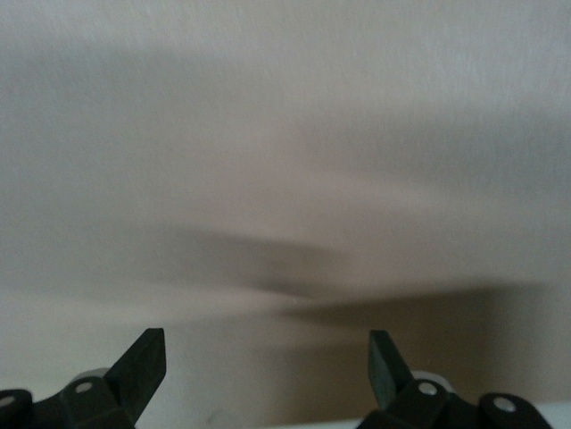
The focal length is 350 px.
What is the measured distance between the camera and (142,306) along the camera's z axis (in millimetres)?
216

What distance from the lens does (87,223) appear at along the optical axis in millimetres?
194

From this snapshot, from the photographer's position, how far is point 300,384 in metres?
0.237

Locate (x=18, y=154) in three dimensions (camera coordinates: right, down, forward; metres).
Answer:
(-0.141, -0.034, 0.179)

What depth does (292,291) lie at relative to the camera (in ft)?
0.675

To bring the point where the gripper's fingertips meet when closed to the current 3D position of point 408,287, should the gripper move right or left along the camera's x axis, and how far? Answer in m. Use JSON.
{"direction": "right", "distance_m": 0.080}

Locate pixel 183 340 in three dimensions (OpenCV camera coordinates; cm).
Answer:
(-6.9, 8.0, 22.6)

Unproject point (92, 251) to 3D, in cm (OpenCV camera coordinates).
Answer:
(-11.5, 1.9, 20.2)

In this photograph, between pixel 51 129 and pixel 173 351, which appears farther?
pixel 173 351

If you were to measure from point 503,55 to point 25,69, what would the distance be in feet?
0.717

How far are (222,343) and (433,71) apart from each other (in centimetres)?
19.6

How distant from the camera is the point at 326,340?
0.220m

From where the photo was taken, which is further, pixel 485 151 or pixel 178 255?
pixel 178 255

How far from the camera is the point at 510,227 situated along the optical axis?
182 millimetres

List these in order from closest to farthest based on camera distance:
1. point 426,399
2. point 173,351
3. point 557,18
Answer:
point 426,399
point 557,18
point 173,351

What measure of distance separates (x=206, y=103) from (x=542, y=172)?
0.168 meters

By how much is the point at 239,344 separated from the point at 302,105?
0.505 ft

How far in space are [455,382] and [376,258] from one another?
113mm

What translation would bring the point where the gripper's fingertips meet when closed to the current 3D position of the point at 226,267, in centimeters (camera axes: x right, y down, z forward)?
(-2.6, -3.4, 3.7)

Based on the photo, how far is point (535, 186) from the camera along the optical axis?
0.172 metres

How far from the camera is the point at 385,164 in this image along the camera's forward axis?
172 millimetres

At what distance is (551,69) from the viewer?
0.151 m

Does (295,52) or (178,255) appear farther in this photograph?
(178,255)

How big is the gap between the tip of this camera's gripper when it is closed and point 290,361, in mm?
74

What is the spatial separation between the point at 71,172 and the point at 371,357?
176 millimetres

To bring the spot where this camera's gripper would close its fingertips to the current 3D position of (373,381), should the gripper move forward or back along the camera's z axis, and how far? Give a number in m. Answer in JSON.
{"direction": "back", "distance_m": 0.022}

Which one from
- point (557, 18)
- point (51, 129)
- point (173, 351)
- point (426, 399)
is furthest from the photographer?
point (173, 351)
